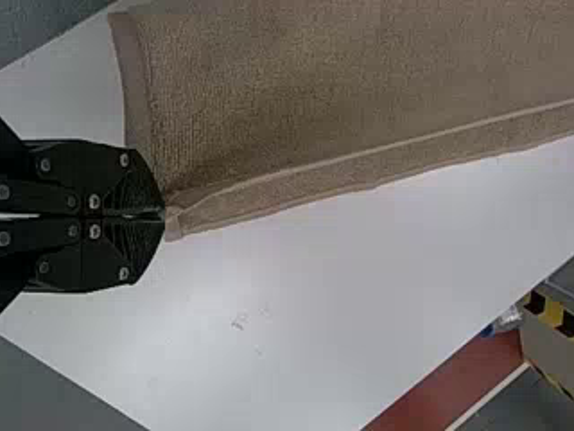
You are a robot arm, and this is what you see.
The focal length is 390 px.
Which is nearer in depth, the spot at (415, 295) or the spot at (504, 385)? the spot at (415, 295)
Has the spot at (357, 387) got more than 20 cm of space between it and the camera? Return a boolean. true
The spot at (271, 358) vs the spot at (454, 60), which is nearer the lens? the spot at (454, 60)
